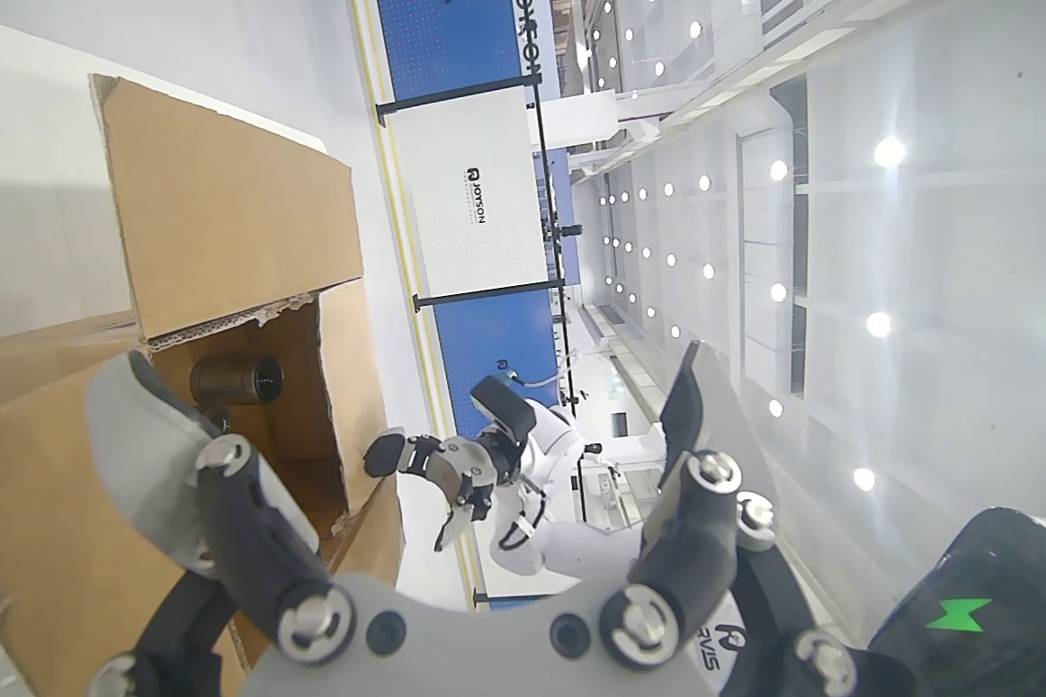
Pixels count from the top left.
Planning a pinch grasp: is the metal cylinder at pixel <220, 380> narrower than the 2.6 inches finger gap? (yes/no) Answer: Yes
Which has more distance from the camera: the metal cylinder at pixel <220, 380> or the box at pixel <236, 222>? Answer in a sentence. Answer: Of the box at pixel <236, 222> and the metal cylinder at pixel <220, 380>, the one with the larger depth is the metal cylinder.
